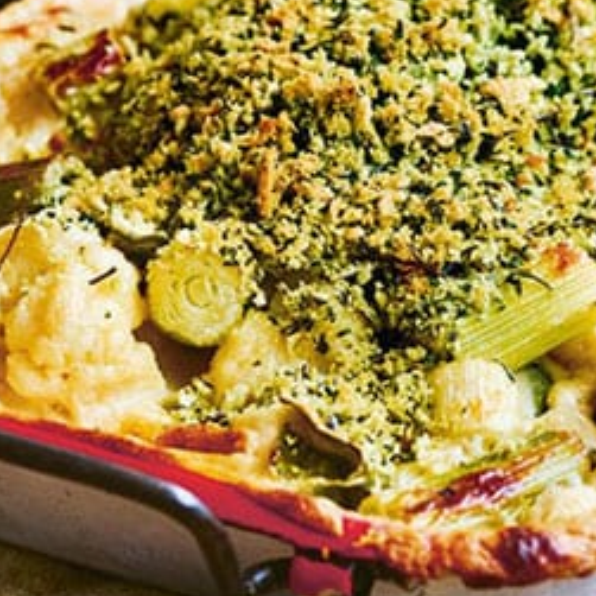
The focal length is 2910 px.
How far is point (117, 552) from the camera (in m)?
0.58
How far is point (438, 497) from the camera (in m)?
0.56
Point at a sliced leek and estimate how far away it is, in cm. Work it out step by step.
Position in the image: (504, 480)
Opposite edges: (407, 514), (585, 449)
Apparent span = √((585 - 407)² + (514 - 449)²) = 189 px
Real span ≈ 3.6 cm
Distance = focal length · real span / apparent span = 2910 · 3.6 / 189 = 55.4 cm
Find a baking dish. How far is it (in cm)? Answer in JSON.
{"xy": [461, 506], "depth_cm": 55.2}
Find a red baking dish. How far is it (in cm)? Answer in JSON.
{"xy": [335, 566], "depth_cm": 54.3}
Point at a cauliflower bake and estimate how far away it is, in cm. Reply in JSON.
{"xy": [414, 184], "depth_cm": 60.5}
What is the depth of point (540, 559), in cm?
53.3
